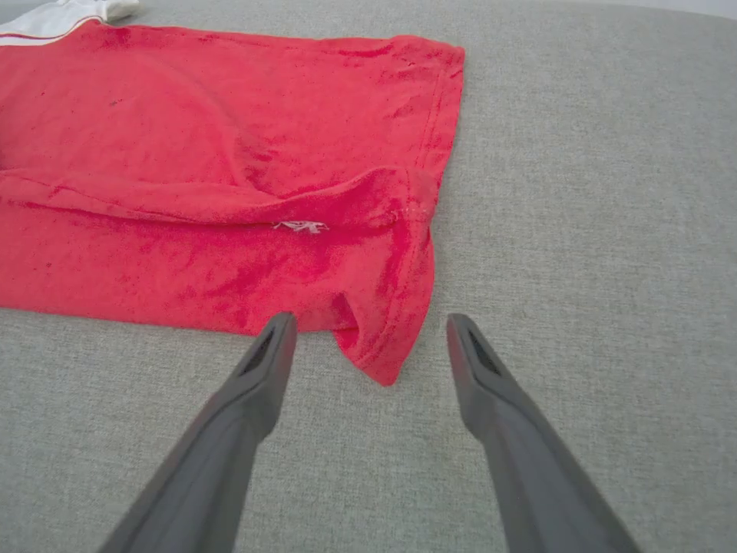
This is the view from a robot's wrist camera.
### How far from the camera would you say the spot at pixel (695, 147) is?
225 mm

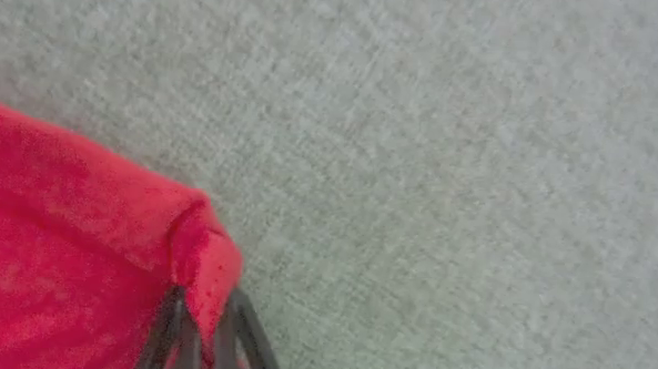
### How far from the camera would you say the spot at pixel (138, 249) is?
84 mm

